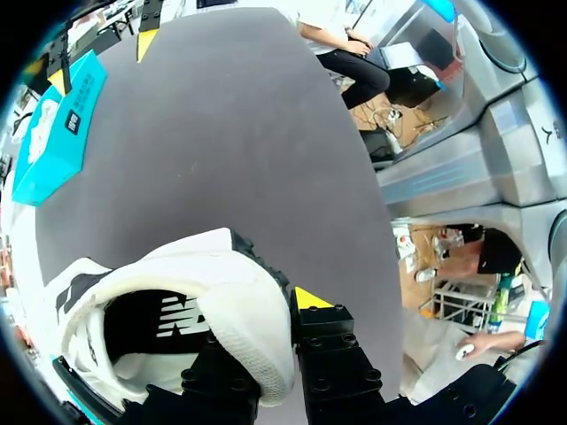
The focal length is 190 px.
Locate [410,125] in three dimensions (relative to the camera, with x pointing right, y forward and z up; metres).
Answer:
(1.396, 1.502, 0.993)

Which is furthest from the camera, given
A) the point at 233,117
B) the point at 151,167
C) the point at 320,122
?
the point at 320,122

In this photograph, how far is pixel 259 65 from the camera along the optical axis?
0.344 metres

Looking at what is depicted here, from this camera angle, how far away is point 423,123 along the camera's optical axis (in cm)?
159.1

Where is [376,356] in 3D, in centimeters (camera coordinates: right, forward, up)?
(23.0, 31.9, -34.1)

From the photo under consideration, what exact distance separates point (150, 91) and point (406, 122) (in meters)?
2.146

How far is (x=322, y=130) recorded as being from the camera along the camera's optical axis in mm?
349

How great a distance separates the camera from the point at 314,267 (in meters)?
0.312

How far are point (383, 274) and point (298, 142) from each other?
0.318m

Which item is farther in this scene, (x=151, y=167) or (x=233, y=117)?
(x=233, y=117)

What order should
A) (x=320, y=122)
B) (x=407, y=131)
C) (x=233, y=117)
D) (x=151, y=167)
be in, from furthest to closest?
1. (x=407, y=131)
2. (x=320, y=122)
3. (x=233, y=117)
4. (x=151, y=167)

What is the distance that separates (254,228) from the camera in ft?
0.984

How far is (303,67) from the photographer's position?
1.205ft

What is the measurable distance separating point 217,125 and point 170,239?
22.1cm

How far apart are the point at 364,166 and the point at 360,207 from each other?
0.306ft

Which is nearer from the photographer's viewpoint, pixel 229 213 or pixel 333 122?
pixel 229 213

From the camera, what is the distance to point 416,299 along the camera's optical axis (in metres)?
1.240

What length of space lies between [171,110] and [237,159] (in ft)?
0.639

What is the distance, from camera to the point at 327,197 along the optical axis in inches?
13.10

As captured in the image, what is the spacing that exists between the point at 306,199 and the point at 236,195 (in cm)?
12.1

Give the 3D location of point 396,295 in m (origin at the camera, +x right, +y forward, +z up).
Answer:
(0.262, 0.344, -0.180)

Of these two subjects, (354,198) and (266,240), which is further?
(354,198)

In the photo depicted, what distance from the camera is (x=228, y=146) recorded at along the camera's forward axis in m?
0.306
